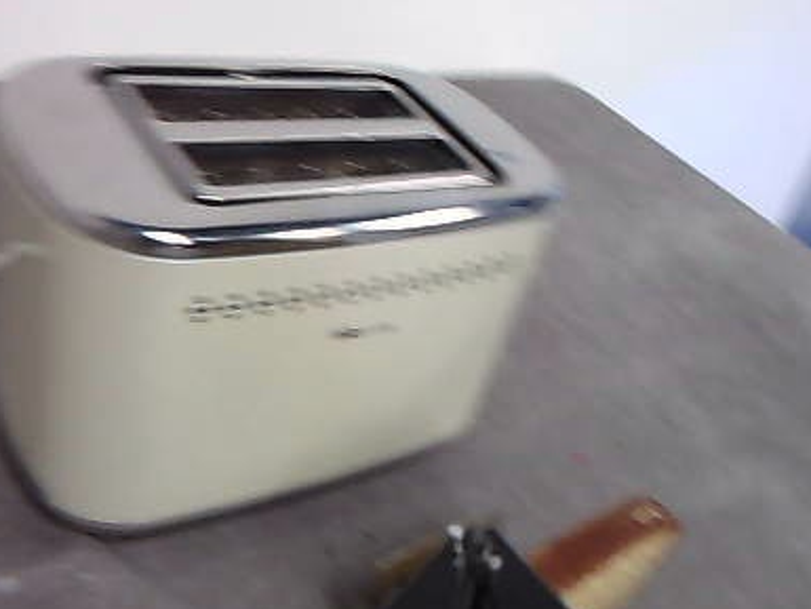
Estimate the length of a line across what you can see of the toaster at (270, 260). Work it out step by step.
Physical size ≈ 21.7 cm
Edges: (266, 497), (275, 63)
Size in pixels = sqrt((275 - 266)^2 + (497 - 63)^2) = 434 px
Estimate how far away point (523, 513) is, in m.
0.55
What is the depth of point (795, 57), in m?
1.46
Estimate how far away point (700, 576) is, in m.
0.55
